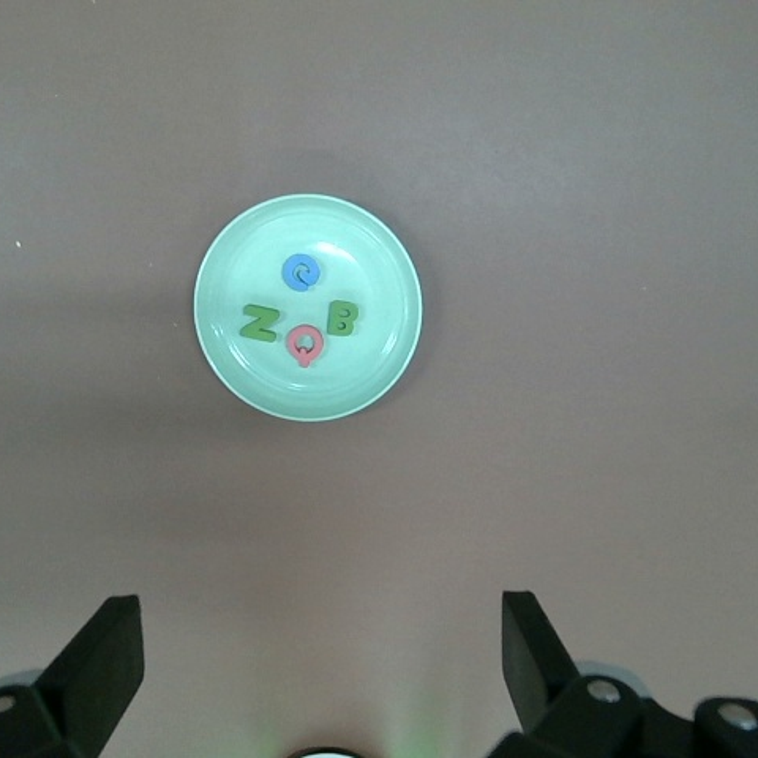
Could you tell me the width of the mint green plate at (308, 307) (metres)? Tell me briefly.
0.196 meters
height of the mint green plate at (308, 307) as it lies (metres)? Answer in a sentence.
It stands 0.019 meters high.
